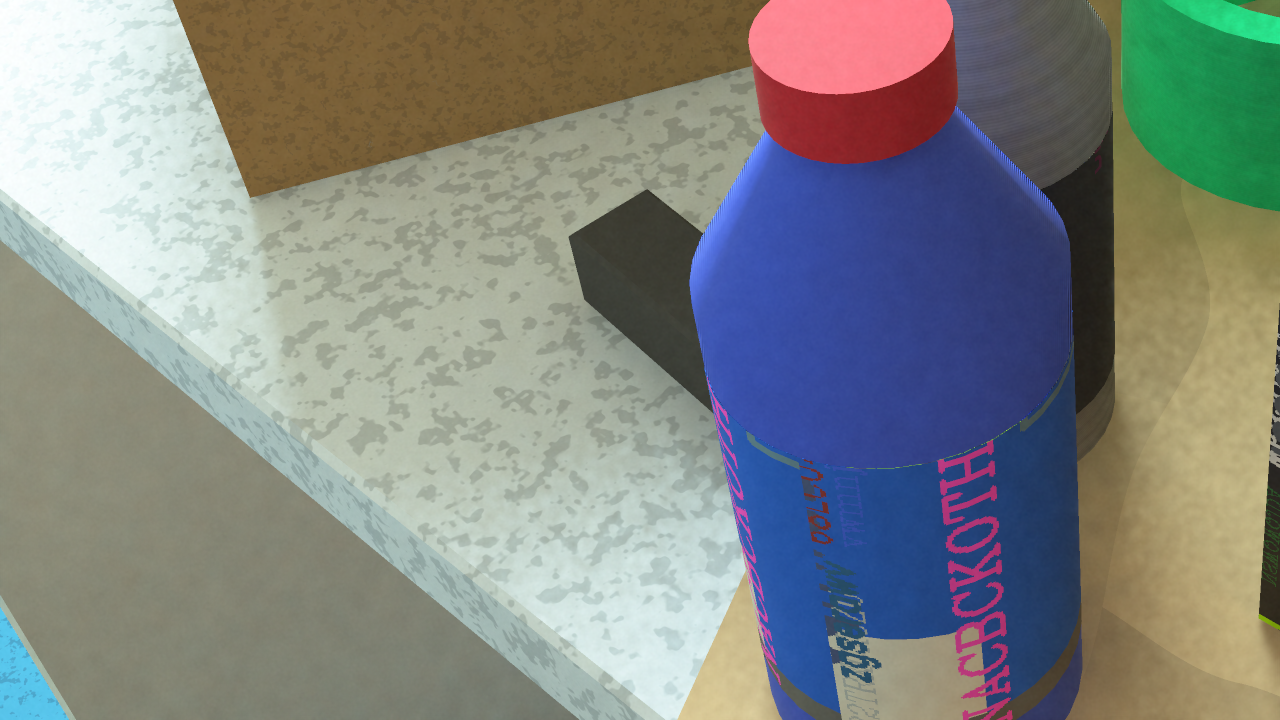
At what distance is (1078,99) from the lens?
0.382m

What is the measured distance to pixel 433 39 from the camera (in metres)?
0.535

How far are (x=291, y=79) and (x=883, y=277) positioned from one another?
0.257 meters

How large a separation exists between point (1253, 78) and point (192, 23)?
0.251 m

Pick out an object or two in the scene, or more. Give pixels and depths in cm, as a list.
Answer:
- bottle (893, 382): 32.1 cm

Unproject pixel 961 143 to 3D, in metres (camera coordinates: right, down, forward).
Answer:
(0.049, -0.033, 0.319)

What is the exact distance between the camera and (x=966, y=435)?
330 millimetres

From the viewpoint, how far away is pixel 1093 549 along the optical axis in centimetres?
43.0

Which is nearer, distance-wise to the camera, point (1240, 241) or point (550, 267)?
point (1240, 241)

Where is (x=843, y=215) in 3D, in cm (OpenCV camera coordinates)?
(3.0, -2.2, 31.5)

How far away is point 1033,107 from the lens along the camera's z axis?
379 millimetres

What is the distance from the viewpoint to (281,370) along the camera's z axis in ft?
1.668

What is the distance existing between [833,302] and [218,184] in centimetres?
28.5

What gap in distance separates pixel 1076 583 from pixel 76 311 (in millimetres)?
691

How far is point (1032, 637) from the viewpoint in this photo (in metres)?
0.374

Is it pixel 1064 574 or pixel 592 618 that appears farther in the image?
pixel 592 618

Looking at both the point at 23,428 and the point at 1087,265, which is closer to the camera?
the point at 1087,265

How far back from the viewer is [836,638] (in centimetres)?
36.9
